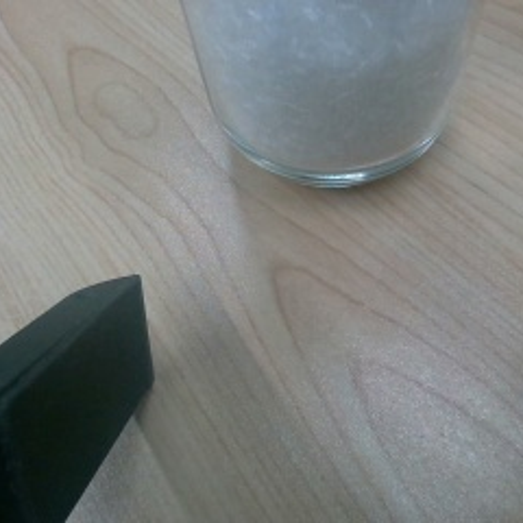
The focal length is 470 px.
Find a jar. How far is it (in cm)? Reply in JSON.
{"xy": [330, 73], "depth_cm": 7.2}
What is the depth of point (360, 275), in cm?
9.7
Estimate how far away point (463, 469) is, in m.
0.081
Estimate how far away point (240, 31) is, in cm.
6.9
